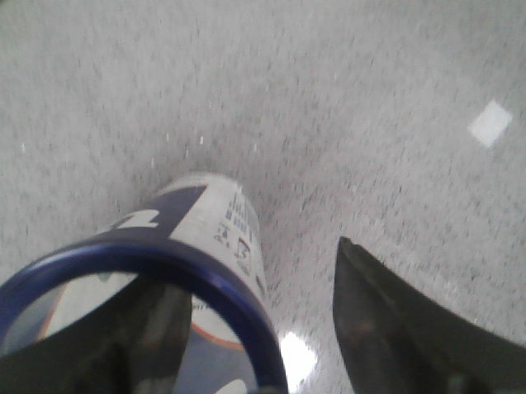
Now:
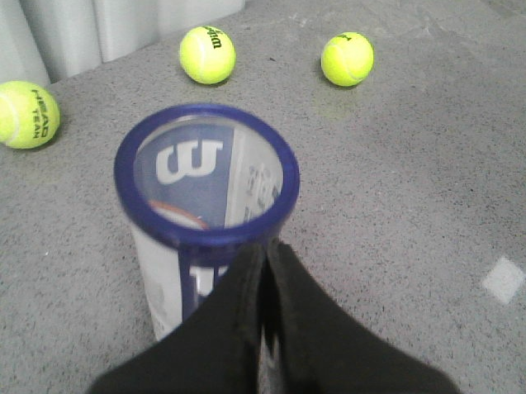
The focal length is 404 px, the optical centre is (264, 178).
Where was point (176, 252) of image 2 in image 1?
moved
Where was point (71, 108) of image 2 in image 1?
out of view
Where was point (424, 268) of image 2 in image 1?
[447, 142]
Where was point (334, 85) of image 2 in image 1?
out of view
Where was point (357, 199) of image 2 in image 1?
[375, 65]
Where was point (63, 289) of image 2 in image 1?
[50, 188]
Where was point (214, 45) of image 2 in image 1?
out of view
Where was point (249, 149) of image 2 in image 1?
moved
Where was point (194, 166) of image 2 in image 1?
moved
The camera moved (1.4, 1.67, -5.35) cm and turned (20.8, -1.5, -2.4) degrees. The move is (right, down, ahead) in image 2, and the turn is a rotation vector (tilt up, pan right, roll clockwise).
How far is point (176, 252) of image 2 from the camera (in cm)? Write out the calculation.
Same point in image 1: it moved, so can't triangulate
Depth by eye ≈ 15.6 cm
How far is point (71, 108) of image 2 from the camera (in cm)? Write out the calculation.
Same point in image 1: out of view, so can't triangulate
Depth by eye ≈ 45.7 cm
